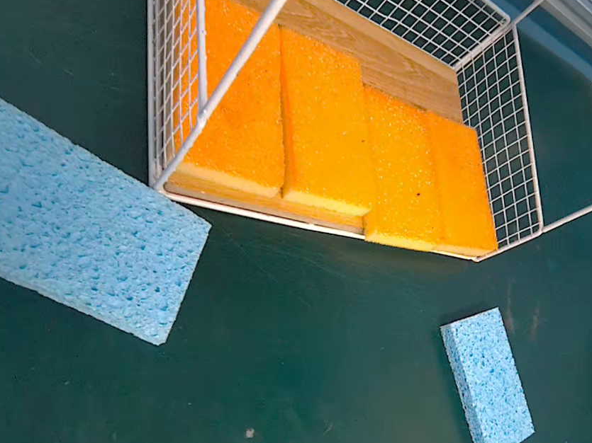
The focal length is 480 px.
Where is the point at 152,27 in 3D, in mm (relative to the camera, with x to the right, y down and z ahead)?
(-84, -108, 340)

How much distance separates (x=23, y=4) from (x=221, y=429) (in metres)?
0.243

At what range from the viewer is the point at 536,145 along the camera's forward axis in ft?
1.856

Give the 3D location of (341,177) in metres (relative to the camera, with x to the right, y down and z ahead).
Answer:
(0.034, -0.027, 0.342)

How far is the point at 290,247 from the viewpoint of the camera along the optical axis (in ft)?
1.122

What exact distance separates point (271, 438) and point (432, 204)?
0.211m

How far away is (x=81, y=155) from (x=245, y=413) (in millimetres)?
159

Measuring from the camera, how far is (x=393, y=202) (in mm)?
364

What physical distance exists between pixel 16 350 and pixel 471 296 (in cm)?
34.4

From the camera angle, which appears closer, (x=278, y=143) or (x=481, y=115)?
(x=278, y=143)

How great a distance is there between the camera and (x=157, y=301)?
27.3 centimetres

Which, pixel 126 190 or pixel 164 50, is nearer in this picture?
pixel 126 190

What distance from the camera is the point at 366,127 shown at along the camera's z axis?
0.371 metres

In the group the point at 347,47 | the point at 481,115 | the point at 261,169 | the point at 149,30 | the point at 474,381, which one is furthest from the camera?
the point at 481,115

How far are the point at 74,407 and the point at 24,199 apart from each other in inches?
3.83

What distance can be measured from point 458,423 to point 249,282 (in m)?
0.212

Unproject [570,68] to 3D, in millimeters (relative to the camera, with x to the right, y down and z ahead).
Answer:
(400, -208, 675)

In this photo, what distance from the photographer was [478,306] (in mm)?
427

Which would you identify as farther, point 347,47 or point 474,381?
point 347,47

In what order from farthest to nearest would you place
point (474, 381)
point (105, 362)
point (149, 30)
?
point (474, 381), point (149, 30), point (105, 362)

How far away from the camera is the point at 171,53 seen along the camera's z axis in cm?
30.6

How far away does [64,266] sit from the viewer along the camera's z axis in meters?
0.259

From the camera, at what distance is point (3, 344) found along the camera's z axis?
0.248 meters
